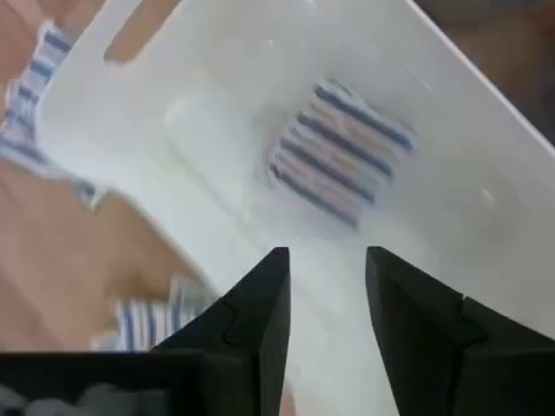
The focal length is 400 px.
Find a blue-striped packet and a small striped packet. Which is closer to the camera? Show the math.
Blue-striped packet: at (14, 147), depth ≈ 25.3 cm
Small striped packet: at (343, 147), depth ≈ 21.0 cm
Depths: 21.0 < 25.3
Closer: small striped packet
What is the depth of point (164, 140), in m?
0.230
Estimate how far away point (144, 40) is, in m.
0.227
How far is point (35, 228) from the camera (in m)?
0.266
